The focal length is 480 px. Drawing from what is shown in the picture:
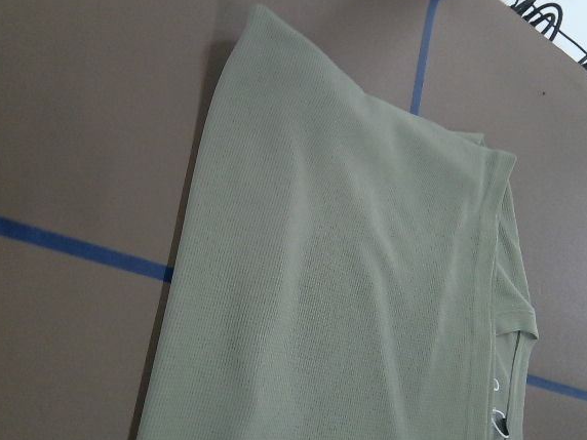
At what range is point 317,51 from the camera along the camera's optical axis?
0.384 m

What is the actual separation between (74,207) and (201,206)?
7.8 cm

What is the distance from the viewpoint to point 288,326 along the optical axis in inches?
13.21

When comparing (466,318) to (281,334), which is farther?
(466,318)

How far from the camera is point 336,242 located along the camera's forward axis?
371 mm

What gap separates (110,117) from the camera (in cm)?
29.8

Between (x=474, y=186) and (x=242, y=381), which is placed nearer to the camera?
(x=242, y=381)

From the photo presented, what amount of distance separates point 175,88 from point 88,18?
67 mm

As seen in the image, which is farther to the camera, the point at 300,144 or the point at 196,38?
the point at 300,144

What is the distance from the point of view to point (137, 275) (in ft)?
0.956

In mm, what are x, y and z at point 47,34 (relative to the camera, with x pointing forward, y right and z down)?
(286, -149, -113)

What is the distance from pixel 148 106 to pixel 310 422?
0.244 metres

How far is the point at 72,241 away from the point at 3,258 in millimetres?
36

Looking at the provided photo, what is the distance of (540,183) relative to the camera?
1.738ft

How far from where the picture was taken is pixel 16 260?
0.259 m

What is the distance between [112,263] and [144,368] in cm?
6.7

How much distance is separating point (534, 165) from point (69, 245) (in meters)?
0.475

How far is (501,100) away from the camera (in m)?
0.516

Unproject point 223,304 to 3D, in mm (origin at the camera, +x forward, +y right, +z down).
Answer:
(312, -46, 55)

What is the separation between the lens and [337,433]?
346mm

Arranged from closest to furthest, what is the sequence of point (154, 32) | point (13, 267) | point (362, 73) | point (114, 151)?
point (13, 267) → point (114, 151) → point (154, 32) → point (362, 73)

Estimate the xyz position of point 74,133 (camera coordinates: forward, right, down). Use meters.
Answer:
(0.286, -0.132, -0.052)

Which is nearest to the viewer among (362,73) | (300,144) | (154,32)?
(154,32)
